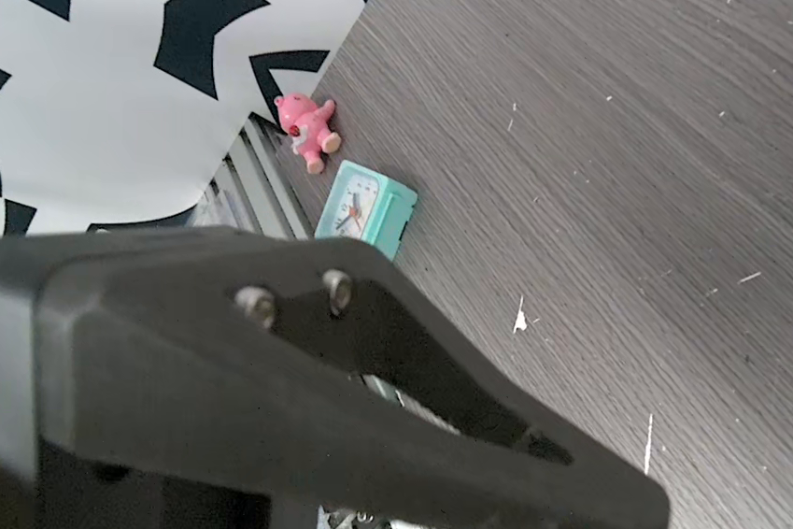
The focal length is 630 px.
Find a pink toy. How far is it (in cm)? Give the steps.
Location: (304, 118)
Edges: (303, 94), (318, 172)
Apparent size = √((318 − 303)² + (172 − 94)²) = 79 px
Physical size ≈ 6.1 cm
Distance from the camera = focal length × physical size ÷ apparent size = 630 × 6.1 ÷ 79 = 48.6 cm
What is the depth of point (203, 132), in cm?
60.6
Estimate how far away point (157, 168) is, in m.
0.607
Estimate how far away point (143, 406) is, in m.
0.073
